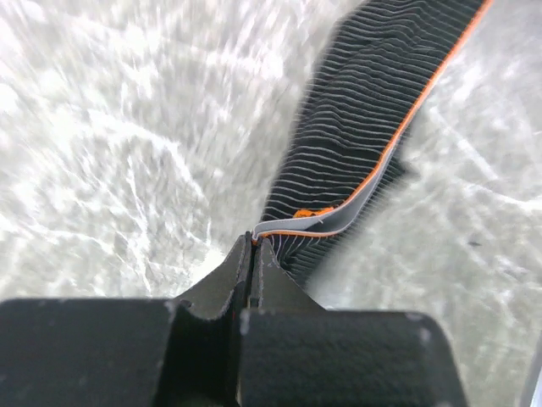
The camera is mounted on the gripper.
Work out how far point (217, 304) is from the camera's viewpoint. Approximately 7.6 centimetres
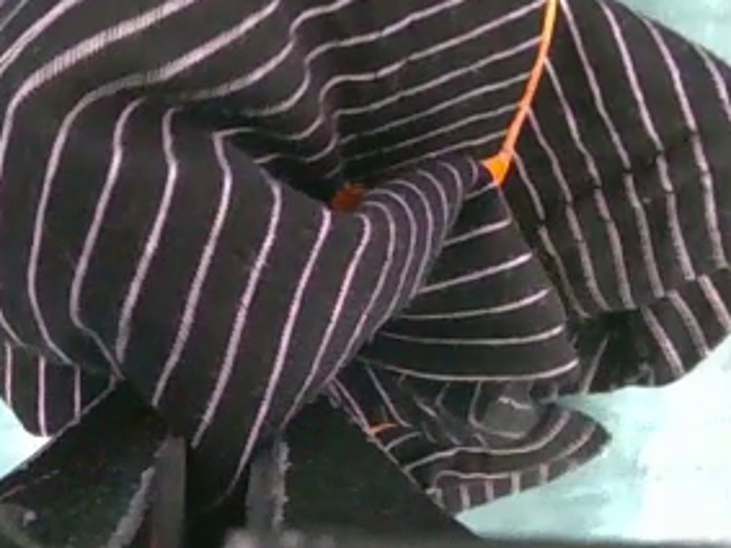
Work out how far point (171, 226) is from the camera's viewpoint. Approximately 9.8 centimetres
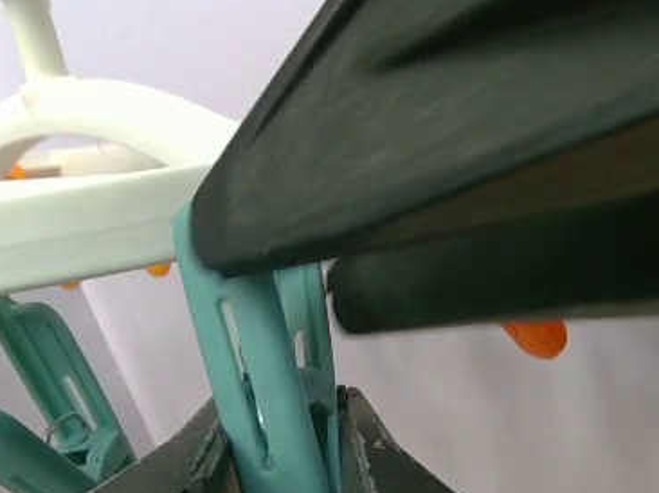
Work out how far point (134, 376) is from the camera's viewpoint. Approximately 63.9 centimetres
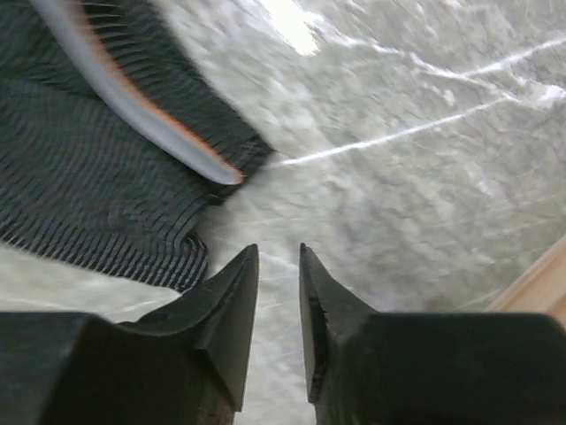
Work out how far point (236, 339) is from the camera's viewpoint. Approximately 10.1 centimetres
